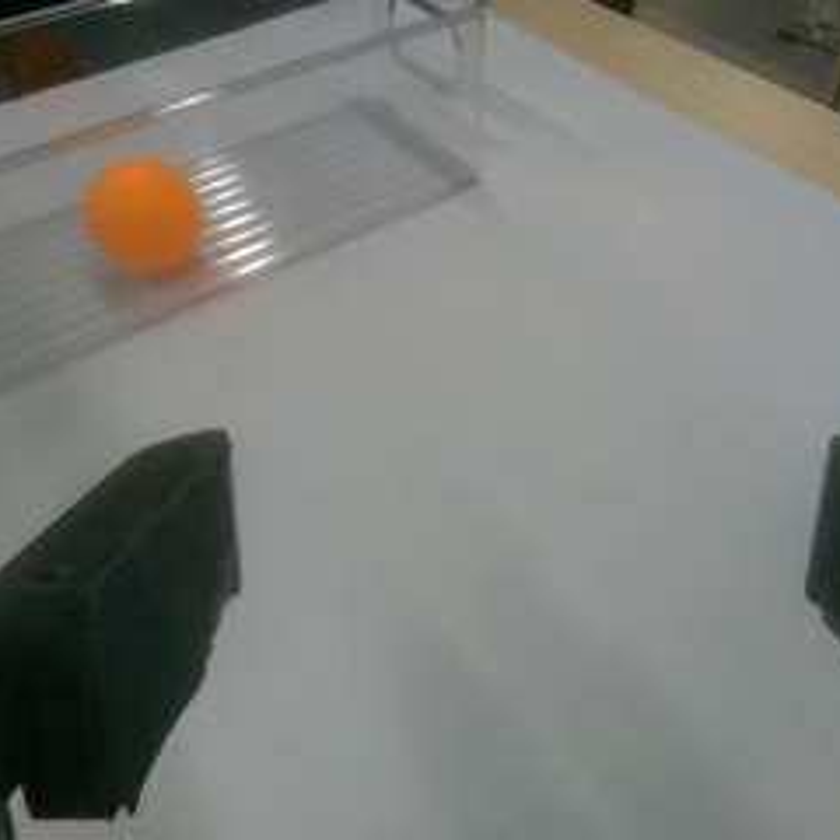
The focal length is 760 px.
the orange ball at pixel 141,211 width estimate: 1.4 inches
